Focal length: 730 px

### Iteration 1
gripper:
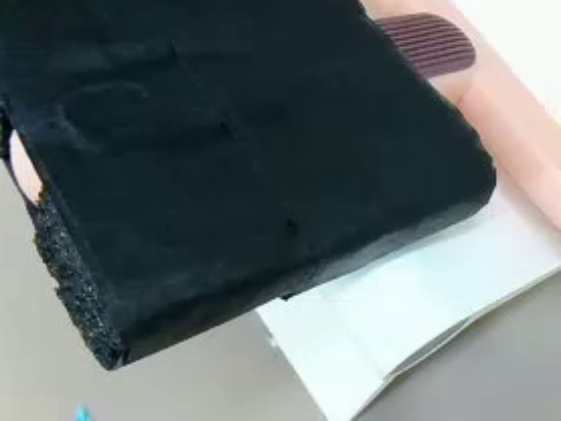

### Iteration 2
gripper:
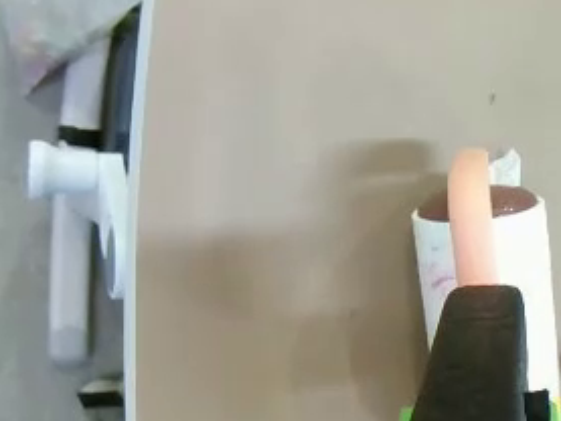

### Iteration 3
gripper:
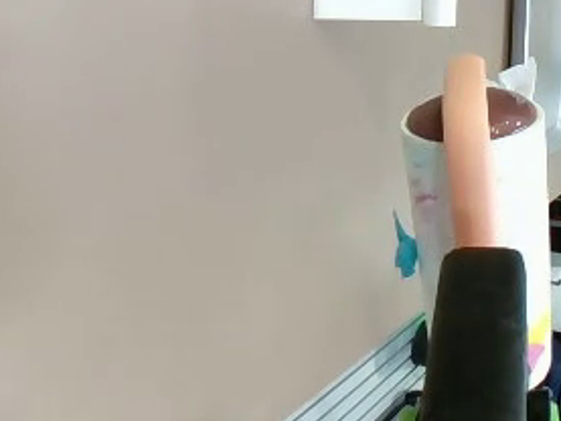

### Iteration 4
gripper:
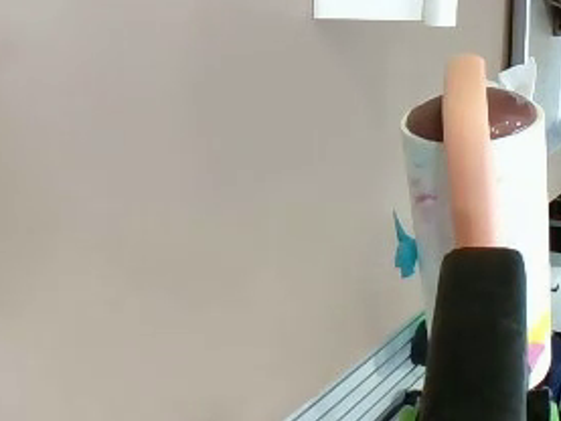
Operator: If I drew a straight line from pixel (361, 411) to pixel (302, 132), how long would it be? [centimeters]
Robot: Straight-line distance, pixel (361, 411) to pixel (302, 132): 59.4 centimeters.
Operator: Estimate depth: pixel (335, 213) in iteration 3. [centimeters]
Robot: The image puts pixel (335, 213) in iteration 3 at a depth of 63.3 centimeters.
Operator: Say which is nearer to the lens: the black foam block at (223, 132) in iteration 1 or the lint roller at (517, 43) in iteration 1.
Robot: Of the lint roller at (517, 43) in iteration 1 and the black foam block at (223, 132) in iteration 1, the one nearer the lens is the black foam block.
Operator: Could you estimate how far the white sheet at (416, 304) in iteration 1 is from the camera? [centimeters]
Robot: The white sheet at (416, 304) in iteration 1 appears at a camera distance of 15.0 centimeters.
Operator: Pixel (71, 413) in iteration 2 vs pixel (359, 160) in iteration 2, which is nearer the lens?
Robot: When pixel (71, 413) in iteration 2 and pixel (359, 160) in iteration 2 are compared by distance to the camera, the closer is pixel (359, 160) in iteration 2.
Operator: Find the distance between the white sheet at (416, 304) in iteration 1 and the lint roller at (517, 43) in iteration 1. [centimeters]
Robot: Straight-line distance, the white sheet at (416, 304) in iteration 1 to the lint roller at (517, 43) in iteration 1: 8.0 centimeters.
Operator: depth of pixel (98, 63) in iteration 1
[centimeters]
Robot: In camera coordinates, pixel (98, 63) in iteration 1 has a depth of 13.4 centimeters.
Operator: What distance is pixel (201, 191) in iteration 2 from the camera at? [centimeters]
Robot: The camera sees pixel (201, 191) in iteration 2 at a depth of 22.7 centimeters.
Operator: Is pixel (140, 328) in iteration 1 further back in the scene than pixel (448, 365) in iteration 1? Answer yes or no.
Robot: No.
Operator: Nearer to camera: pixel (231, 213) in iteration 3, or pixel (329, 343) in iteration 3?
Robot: Comparing how far pixel (231, 213) in iteration 3 and pixel (329, 343) in iteration 3 are from the camera, the nearer is pixel (231, 213) in iteration 3.
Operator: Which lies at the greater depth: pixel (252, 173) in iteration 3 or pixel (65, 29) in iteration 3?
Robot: Comparing how far pixel (252, 173) in iteration 3 and pixel (65, 29) in iteration 3 are from the camera, the farther is pixel (252, 173) in iteration 3.
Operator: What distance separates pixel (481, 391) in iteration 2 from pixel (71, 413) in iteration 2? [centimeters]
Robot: From pixel (481, 391) in iteration 2 to pixel (71, 413) in iteration 2 it is 100.3 centimeters.
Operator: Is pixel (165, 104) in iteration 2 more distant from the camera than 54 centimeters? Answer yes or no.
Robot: No.
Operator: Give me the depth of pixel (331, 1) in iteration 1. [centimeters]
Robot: The depth of pixel (331, 1) in iteration 1 is 16.3 centimeters.
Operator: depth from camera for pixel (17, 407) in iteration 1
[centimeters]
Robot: The distance from the camera to pixel (17, 407) in iteration 1 is 29.4 centimeters.
